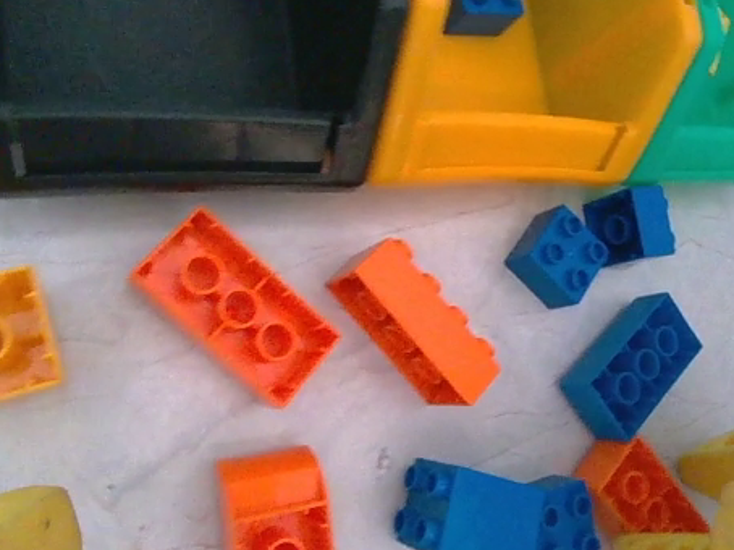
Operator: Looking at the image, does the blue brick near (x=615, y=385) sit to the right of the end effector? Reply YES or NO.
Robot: YES
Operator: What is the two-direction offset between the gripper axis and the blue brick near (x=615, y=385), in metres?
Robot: right 0.094 metres / down 0.083 metres
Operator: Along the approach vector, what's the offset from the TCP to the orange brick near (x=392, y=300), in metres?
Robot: 0.123 metres
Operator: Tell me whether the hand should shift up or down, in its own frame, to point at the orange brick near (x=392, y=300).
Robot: down
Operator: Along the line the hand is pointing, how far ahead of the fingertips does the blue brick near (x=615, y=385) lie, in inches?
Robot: 5.8 inches
